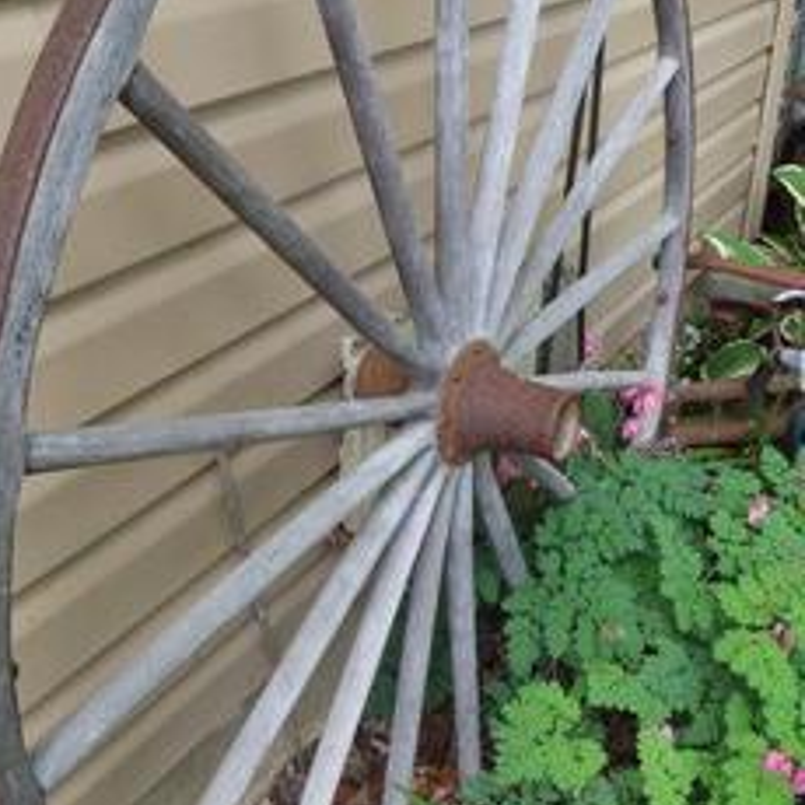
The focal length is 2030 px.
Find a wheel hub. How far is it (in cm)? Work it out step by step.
Location: (484, 407)
Edges: (358, 369), (579, 432)
Size in pixels = √((579 − 358)² + (432 − 369)²) = 230 px
True size ≈ 20.4 cm
Distance from the camera = focal length × true size / size in pixels = 2030 × 20.4 / 230 = 180.1 cm
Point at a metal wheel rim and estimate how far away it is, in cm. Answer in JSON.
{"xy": [8, 323], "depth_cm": 134.6}
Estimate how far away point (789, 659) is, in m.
2.000
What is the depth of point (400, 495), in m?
1.811
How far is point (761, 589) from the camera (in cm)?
200.0
